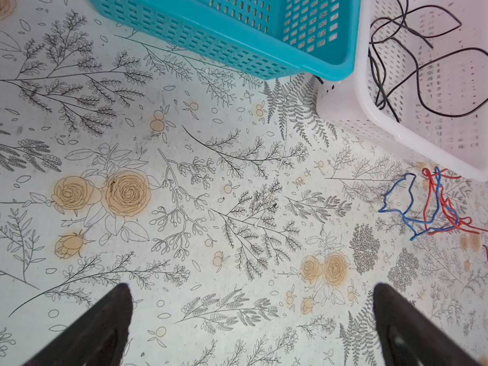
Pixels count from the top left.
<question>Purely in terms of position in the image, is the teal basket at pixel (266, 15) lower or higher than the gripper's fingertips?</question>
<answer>The teal basket at pixel (266, 15) is higher in the image.</answer>
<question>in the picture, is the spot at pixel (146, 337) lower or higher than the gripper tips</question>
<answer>In the picture, the spot at pixel (146, 337) appears lower than the gripper tips.</answer>
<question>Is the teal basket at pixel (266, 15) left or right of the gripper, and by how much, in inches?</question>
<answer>About 0.7 inches to the right.</answer>
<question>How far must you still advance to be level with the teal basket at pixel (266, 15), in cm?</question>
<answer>Around 29.3 centimeters to go.</answer>
